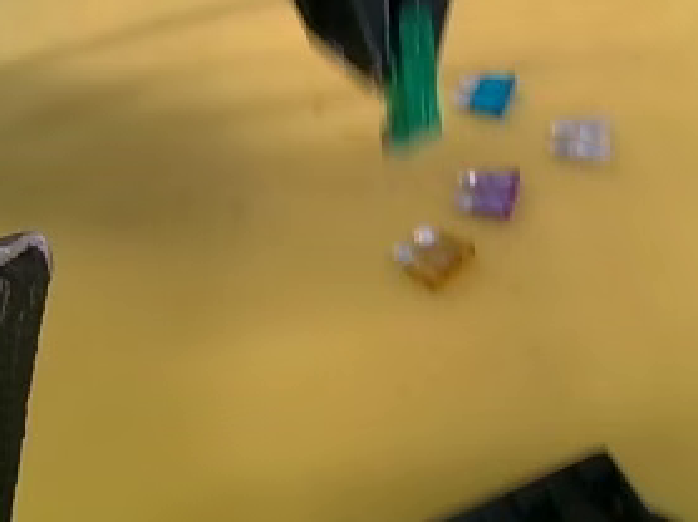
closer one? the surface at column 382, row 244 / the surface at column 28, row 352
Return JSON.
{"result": "surface at column 28, row 352"}
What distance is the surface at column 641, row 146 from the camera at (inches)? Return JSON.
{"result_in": 12.6}
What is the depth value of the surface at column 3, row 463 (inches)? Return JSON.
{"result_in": 3.5}
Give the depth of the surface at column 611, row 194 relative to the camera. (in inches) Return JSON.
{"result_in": 12.0}
